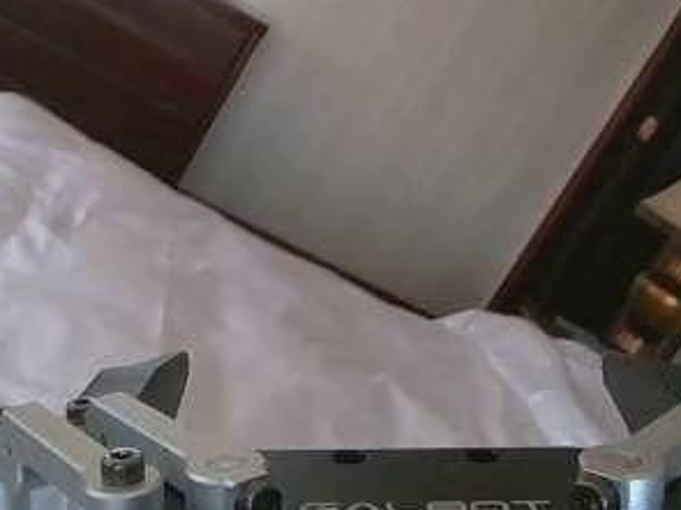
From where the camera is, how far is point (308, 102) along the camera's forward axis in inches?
144.74

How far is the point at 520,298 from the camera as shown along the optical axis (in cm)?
405.9

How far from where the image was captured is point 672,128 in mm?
3815

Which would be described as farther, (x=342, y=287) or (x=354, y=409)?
(x=342, y=287)

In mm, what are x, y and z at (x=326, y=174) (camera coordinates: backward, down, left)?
(-3802, -342, 56)

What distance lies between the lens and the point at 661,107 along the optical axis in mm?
3797

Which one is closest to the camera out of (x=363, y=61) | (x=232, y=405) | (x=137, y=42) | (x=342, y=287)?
(x=232, y=405)

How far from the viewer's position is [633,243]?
388.7 cm

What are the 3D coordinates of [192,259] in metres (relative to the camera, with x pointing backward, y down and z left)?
(-1.414, 0.005, 0.227)

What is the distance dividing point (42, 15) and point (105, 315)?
2148 millimetres

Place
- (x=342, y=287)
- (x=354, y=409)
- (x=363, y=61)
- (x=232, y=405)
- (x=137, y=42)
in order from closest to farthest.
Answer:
(x=232, y=405)
(x=354, y=409)
(x=342, y=287)
(x=137, y=42)
(x=363, y=61)

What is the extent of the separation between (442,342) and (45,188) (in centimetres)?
84.7

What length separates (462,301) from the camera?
4.13m

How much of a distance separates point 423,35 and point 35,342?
115.89 inches

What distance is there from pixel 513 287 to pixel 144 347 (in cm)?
314.5

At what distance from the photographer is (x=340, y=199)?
3852 mm

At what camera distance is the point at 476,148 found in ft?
12.72

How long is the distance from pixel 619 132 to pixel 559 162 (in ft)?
0.95

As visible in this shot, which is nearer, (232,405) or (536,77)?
(232,405)

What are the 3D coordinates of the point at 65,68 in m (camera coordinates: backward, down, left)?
(-3.001, -0.626, 0.917)

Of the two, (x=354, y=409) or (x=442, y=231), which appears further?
(x=442, y=231)

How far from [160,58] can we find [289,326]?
6.290 feet

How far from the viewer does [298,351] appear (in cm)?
130.6
